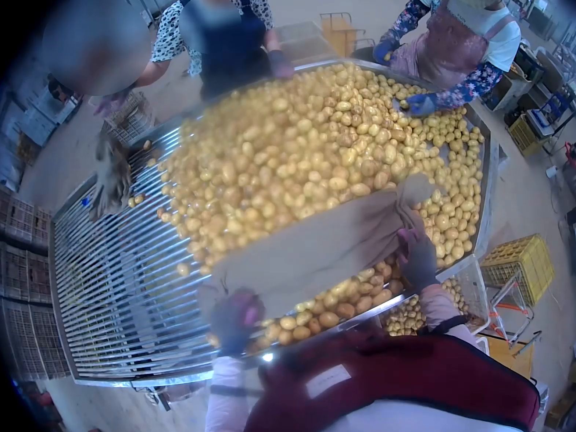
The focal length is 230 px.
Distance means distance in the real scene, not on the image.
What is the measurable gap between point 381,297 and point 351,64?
0.88 m

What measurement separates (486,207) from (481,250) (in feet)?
0.52

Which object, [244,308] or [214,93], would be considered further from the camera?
[214,93]

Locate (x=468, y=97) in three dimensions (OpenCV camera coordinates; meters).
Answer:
(0.600, -0.423, 0.508)

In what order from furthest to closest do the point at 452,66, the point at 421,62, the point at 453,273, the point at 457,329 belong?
1. the point at 421,62
2. the point at 452,66
3. the point at 453,273
4. the point at 457,329

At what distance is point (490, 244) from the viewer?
1100 millimetres

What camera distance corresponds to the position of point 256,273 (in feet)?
1.84

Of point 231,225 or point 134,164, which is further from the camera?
point 134,164

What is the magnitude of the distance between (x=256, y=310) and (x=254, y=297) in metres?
0.04

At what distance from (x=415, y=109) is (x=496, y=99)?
68.30 inches

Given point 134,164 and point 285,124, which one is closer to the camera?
point 285,124

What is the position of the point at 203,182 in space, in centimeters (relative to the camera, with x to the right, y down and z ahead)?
(-25.7, -9.8, 64.1)

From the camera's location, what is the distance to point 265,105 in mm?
628

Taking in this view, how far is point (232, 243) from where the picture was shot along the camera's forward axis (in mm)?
576

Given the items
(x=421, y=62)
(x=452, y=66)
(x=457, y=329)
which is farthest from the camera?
(x=421, y=62)

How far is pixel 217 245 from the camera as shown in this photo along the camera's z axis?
0.59 m

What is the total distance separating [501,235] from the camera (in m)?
1.08

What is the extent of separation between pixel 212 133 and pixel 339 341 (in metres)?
0.72

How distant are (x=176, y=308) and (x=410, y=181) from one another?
785mm

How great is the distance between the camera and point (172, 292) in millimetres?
629

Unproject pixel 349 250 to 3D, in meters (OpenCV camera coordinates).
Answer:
(0.144, 0.083, 0.517)

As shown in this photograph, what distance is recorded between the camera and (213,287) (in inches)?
23.72

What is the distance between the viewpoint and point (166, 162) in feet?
2.51
